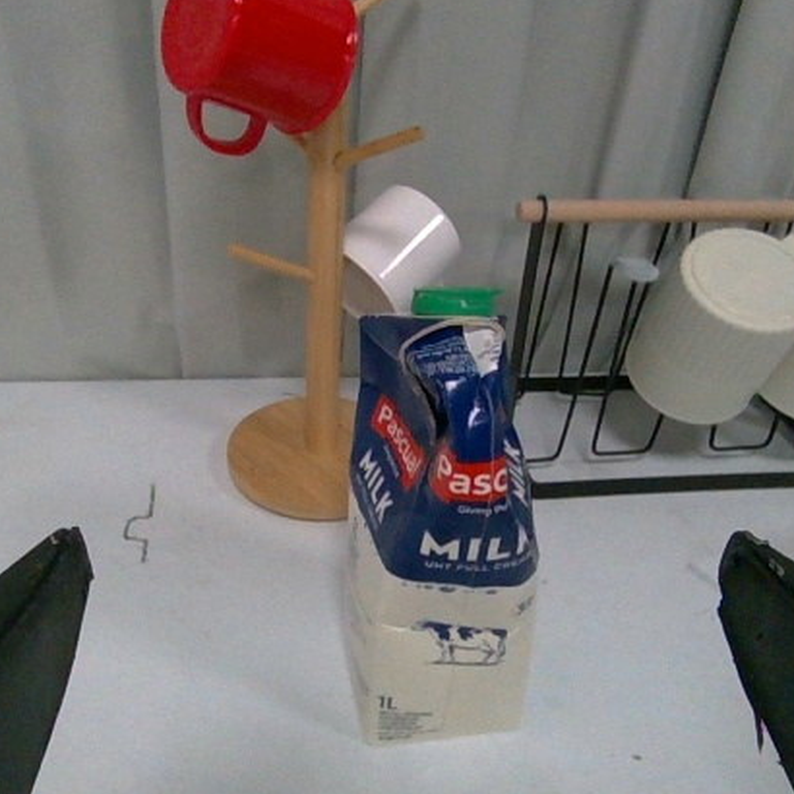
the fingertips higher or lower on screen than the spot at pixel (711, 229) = lower
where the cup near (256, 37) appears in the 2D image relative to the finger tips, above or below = above
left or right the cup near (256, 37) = left
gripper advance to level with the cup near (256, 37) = 28.4cm
